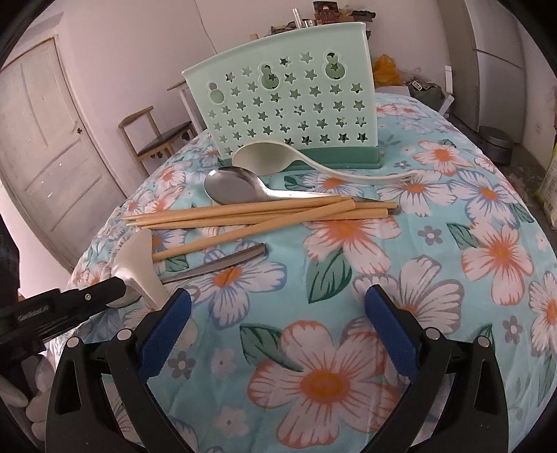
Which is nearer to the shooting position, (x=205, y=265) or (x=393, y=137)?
(x=205, y=265)

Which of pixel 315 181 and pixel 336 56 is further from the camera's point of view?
pixel 315 181

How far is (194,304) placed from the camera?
0.124 meters

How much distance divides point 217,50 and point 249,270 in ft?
9.242

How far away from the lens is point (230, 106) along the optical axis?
0.185 meters

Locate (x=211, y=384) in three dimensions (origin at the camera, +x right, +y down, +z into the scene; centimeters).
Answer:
(-3.3, 7.9, 8.5)

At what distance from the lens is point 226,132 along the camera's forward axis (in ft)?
0.693

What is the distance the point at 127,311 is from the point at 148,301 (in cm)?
2.6

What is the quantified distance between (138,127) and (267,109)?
1703mm

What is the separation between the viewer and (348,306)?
3.96 inches

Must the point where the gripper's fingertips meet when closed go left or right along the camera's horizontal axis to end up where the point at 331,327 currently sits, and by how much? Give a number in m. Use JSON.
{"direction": "right", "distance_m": 0.026}

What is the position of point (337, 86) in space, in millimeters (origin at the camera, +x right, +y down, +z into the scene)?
(52, -120, 145)

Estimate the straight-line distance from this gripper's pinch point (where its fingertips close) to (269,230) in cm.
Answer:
4.6

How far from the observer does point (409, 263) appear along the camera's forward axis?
106 millimetres

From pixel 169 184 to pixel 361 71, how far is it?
25.7 centimetres

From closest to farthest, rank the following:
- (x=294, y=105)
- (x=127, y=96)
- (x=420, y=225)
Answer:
(x=420, y=225) → (x=294, y=105) → (x=127, y=96)

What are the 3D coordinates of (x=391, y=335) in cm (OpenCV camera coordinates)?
(4.8, 4.3, 7.1)

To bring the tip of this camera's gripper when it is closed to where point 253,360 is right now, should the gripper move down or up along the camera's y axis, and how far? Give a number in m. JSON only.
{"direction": "down", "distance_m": 0.028}

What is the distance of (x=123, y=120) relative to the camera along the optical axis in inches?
44.15

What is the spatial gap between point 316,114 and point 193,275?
0.170 m

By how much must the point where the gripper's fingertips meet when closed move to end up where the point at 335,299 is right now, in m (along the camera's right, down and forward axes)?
(0.030, 0.000, -0.024)

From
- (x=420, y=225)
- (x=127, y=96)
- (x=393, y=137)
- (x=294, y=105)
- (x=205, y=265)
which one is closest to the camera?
(x=420, y=225)

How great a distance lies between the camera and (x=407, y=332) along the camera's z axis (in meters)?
0.063

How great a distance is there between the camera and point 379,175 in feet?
0.570

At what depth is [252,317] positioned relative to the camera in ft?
0.360

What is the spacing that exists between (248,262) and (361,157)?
5.69 inches

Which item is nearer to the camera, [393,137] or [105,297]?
[105,297]
